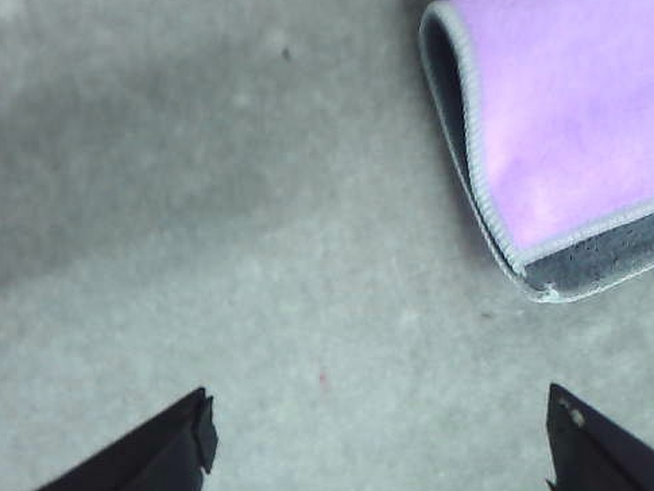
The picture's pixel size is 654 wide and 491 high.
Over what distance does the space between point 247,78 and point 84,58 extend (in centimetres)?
4.8

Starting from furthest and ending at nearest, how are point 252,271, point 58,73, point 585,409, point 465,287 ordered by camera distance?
point 465,287 → point 252,271 → point 58,73 → point 585,409

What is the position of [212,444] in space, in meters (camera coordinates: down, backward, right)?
(0.039, -0.121, -0.022)

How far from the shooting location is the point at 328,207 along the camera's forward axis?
0.218 meters

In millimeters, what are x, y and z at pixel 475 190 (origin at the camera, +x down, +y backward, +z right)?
(-20, -215, 53)

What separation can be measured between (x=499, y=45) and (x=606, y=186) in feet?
0.247

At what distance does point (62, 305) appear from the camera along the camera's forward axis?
199 millimetres

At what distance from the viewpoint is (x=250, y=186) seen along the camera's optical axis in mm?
210

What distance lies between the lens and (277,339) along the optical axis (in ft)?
0.717

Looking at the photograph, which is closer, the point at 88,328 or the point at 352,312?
the point at 88,328

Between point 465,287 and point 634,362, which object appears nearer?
point 465,287

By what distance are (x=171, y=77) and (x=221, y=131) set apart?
2.2cm

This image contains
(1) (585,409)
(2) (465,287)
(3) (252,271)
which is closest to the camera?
(1) (585,409)

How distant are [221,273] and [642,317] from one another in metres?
0.183

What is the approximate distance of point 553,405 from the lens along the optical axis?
0.116m

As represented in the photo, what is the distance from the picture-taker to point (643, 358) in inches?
10.37

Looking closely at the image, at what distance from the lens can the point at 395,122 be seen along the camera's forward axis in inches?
8.69

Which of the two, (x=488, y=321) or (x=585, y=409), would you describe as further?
(x=488, y=321)

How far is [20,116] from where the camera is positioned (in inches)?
7.51

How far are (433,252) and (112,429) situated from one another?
127 mm

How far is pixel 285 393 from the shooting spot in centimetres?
22.1

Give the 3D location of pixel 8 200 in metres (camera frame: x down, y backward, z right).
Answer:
(-0.013, -0.192, -0.094)

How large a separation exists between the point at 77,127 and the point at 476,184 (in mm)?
130
